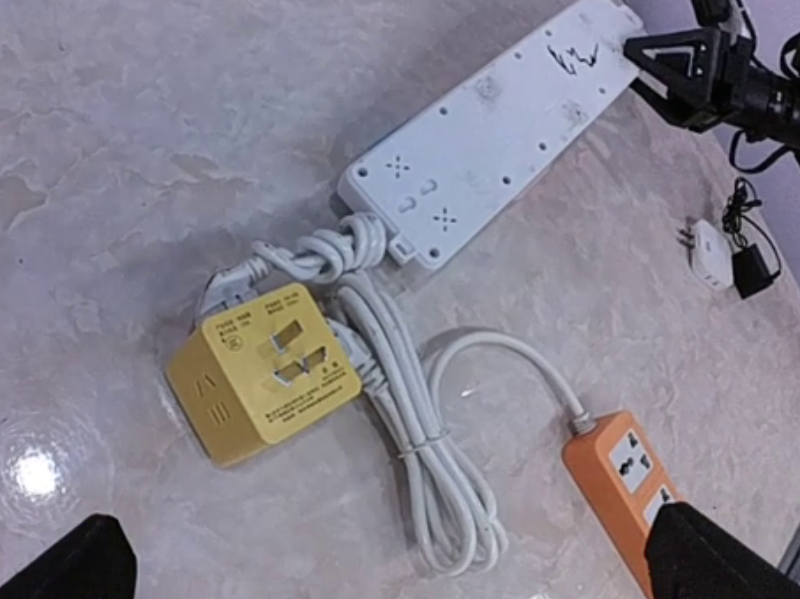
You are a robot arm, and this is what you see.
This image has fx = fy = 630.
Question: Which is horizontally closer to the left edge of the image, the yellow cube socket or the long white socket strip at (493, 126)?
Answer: The yellow cube socket

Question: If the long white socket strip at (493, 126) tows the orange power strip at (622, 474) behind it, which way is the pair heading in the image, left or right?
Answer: Left

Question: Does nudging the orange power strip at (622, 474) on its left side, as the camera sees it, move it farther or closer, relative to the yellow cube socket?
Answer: Farther

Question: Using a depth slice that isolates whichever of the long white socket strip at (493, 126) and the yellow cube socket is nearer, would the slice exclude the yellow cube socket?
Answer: No

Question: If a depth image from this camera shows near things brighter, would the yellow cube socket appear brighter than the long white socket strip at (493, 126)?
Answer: Yes

